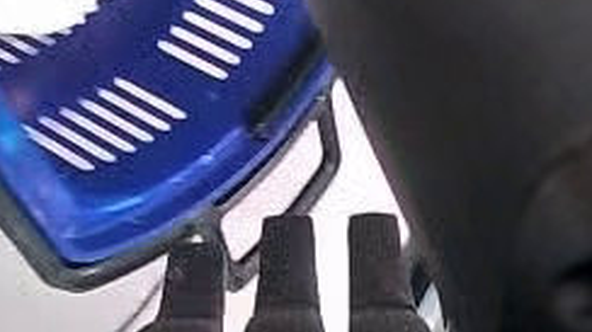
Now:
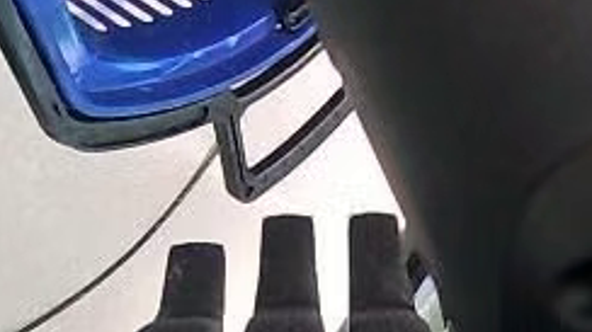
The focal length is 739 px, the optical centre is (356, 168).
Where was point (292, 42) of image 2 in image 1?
[266, 146]
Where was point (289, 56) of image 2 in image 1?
[266, 158]
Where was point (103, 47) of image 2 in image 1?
[88, 189]
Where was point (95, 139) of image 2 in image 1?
[89, 280]
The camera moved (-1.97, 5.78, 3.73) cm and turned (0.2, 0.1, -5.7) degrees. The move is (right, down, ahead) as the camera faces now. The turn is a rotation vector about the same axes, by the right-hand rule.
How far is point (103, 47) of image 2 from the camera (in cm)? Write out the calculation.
In image 1: (88, 189)
Lens distortion: small
Without the rotation = (88, 189) rotated by (-0.2, -0.1, 5.7) degrees = (86, 165)
Parallax in y = 165 − 47 = 118 px
Pixels from centre = 165 − 168 = -3 px
Depth = (focal length × move down − pixels from centre × move ahead) / parallax = (739 × 5.78 − (-3) × 3.73) / 118 = (4271.42 − (-11.19)) / 118 = 4282.61 / 118 = 36.3 cm
